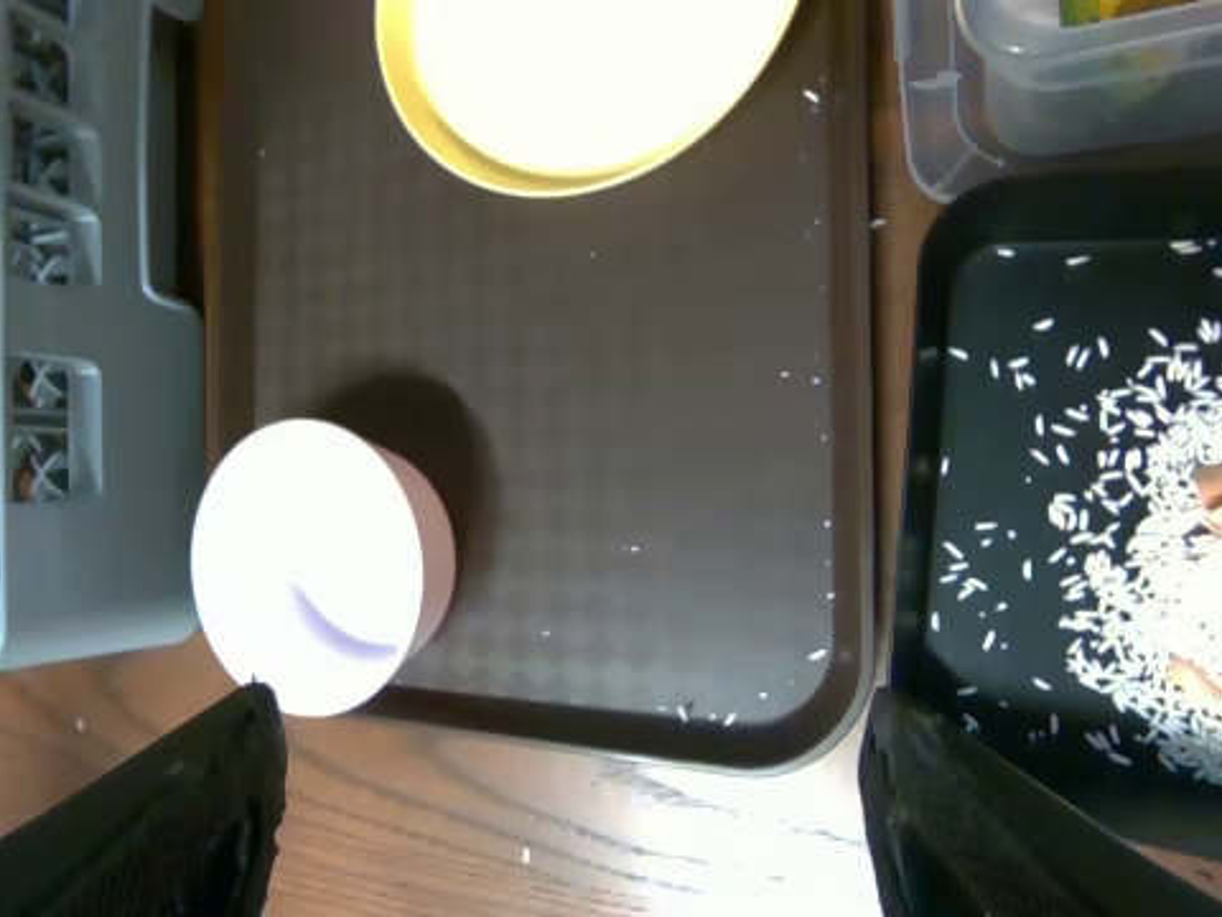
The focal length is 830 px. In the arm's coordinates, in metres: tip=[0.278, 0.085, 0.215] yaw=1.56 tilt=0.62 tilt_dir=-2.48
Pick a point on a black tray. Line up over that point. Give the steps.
Black tray: pixel (596, 347)
Going straight down, the gripper lands at: (815, 575)
Gap right in the picture ≈ -0.084 m
Gap up in the picture ≈ 0.088 m
Picture right, in the arm's axes = (cos(yaw), sin(yaw)) = (cos(1.56), sin(1.56)) = (0.011, 1.000)
Picture up, in the arm's axes = (-sin(yaw), cos(yaw)) = (-1.000, 0.011)
Move = gap right · picture right + gap up · picture up = -0.084 · (0.011, 1.000) + 0.088 · (-1.000, 0.011) = (-0.089, -0.083) m
New position = tip + move = (0.278, 0.085) + (-0.089, -0.083) = (0.189, 0.002) m
Distance to move = √((-0.089)² + (-0.083)²) = 0.122 m
Lined up already (within 0.02 m)? 0.122 ≥ 0.02, so no
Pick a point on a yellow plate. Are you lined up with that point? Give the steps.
Yellow plate: pixel (556, 92)
Going straight down, the gripper lands at: (815, 575)
Gap right in the picture ≈ -0.100 m
Gap up in the picture ≈ 0.195 m
Picture right, in the arm's axes = (cos(yaw), sin(yaw)) = (cos(1.56), sin(1.56)) = (0.011, 1.000)
Picture up, in the arm's axes = (-sin(yaw), cos(yaw)) = (-1.000, 0.011)
Move = gap right · picture right + gap up · picture up = -0.100 · (0.011, 1.000) + 0.195 · (-1.000, 0.011) = (-0.196, -0.098) m
New position = tip + move = (0.278, 0.085) + (-0.196, -0.098) = (0.082, -0.013) m
Distance to move = √((-0.196)² + (-0.098)²) = 0.219 m
Lined up (within 0.02 m)? 0.219 ≥ 0.02, so no
